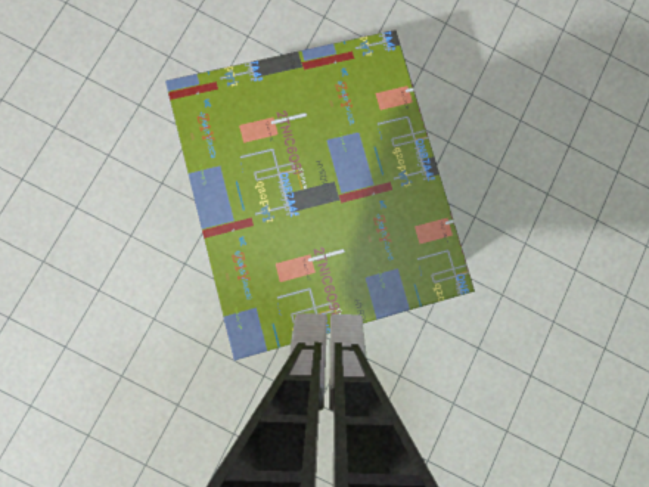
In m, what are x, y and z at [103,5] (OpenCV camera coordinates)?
(-0.131, -0.142, 0.271)

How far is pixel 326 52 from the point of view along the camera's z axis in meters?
0.19

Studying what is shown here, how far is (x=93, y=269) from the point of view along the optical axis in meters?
0.26

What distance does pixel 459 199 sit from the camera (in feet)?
0.90

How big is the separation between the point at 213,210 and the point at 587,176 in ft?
0.75

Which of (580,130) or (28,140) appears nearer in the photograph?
(28,140)

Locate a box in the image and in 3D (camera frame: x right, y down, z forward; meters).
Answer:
(316, 189), at (-0.003, -0.022, 0.187)

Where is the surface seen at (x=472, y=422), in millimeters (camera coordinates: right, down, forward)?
(84, 101, 262)

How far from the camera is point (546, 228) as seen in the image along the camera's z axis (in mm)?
276

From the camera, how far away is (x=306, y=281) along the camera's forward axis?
18.3cm

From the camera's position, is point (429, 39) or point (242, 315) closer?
point (242, 315)

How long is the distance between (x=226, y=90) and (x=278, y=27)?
0.11 meters

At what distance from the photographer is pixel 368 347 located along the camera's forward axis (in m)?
0.26

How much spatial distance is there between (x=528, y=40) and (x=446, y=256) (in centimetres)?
18.4

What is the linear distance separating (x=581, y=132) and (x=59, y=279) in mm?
320

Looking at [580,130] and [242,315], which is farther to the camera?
[580,130]

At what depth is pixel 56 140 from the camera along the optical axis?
0.860 ft

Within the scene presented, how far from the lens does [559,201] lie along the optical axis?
278mm
